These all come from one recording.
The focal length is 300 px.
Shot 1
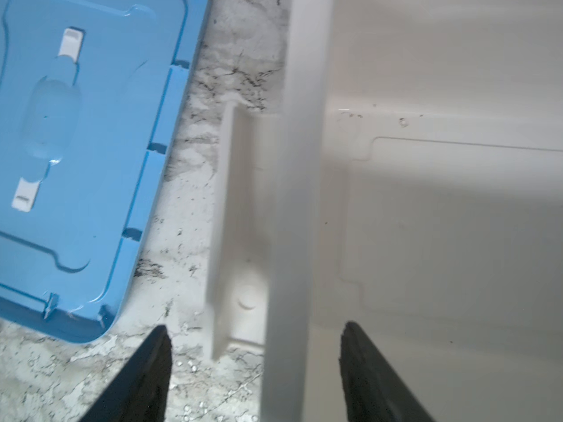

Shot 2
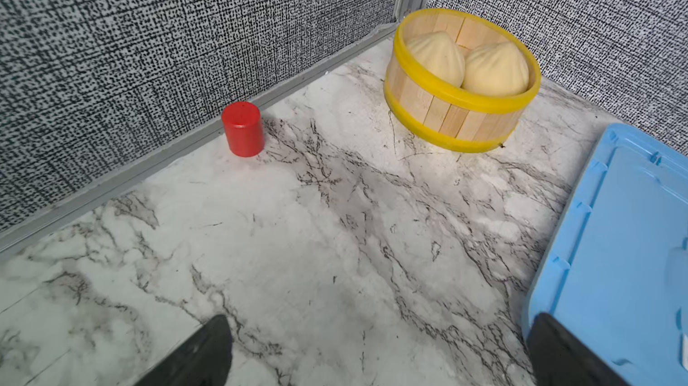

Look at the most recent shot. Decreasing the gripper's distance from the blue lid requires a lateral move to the right.
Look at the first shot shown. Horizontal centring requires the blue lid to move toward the right.
